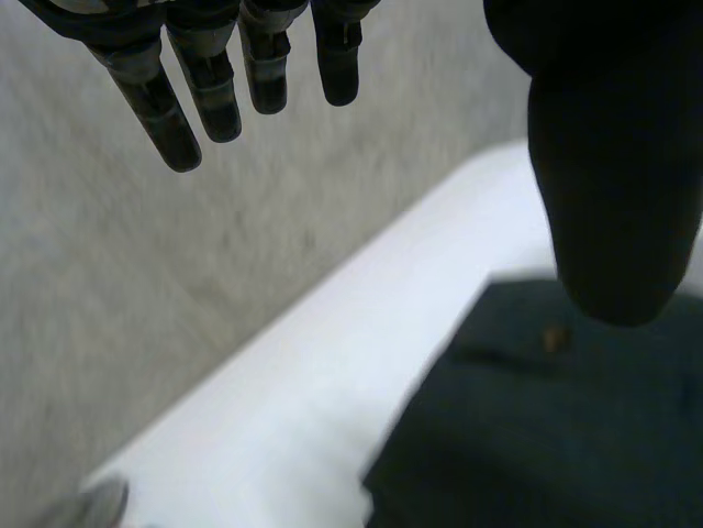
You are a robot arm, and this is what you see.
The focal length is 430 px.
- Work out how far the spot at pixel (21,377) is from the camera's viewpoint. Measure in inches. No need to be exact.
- 20 inches
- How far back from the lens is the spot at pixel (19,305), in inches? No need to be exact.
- 20 inches
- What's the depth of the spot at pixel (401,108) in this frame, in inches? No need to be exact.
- 32 inches
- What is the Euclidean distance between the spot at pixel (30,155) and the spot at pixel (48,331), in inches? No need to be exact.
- 8 inches
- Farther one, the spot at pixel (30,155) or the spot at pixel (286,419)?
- The spot at pixel (30,155)
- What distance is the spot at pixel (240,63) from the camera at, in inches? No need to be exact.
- 25 inches
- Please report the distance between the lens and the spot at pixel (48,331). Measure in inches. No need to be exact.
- 21 inches
